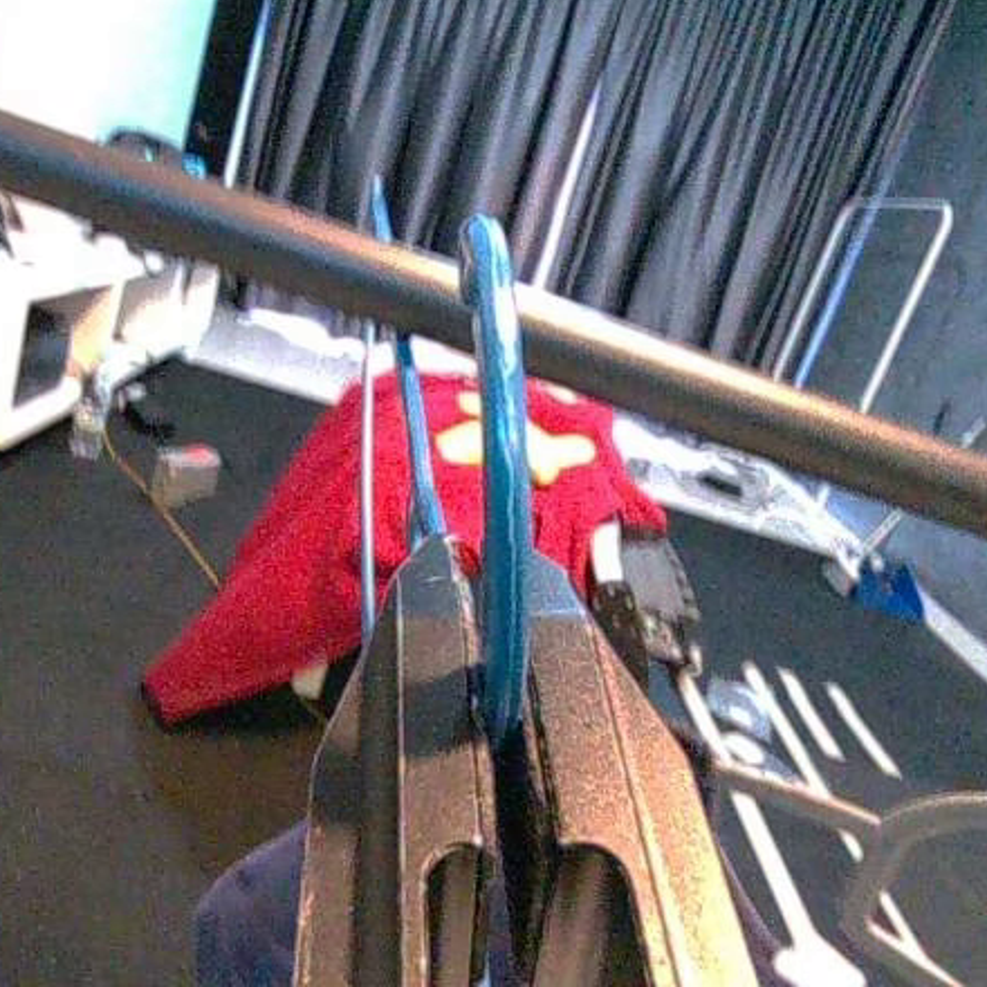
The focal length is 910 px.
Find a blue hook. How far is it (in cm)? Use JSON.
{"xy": [503, 404], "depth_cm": 7.2}
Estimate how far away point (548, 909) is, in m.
0.067
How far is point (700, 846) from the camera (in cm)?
6.6
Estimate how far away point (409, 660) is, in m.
0.078
